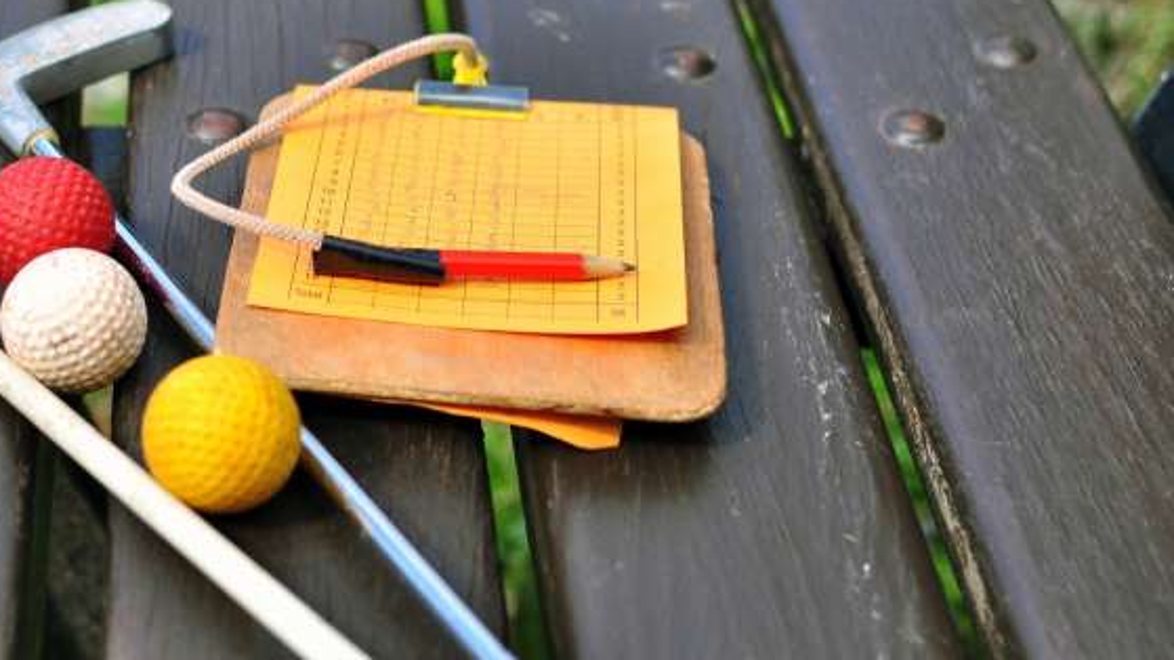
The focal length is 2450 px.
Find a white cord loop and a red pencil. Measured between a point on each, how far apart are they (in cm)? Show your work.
White cord loop: pixel (292, 114), depth ~ 78.0 cm
Red pencil: pixel (456, 265), depth ~ 72.5 cm
Difference across the image ~ 7.0 cm
Depth difference = 78.0 - 72.5 = 5.5 cm
Straight-line distance = sqrt(difference across the image**2 + depth difference**2) = sqrt(7.0**2 + 5.5**2) = 8.9 cm
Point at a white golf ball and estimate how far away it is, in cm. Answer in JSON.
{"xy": [74, 320], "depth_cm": 69.8}
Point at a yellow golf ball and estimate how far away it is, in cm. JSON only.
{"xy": [221, 434], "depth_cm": 66.2}
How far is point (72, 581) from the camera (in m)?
0.958
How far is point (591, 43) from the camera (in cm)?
85.8
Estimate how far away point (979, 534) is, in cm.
68.0
